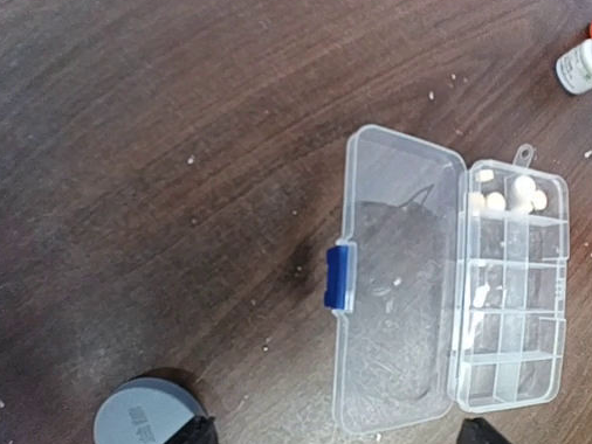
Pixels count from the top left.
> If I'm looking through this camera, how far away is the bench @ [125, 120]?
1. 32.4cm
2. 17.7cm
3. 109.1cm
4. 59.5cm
2
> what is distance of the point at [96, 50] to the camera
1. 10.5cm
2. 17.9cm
2
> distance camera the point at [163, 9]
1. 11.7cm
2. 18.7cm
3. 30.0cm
2
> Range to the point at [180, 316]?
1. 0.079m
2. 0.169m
2
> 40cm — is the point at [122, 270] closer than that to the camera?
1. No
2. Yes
2
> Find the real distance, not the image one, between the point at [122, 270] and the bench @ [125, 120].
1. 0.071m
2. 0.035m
1
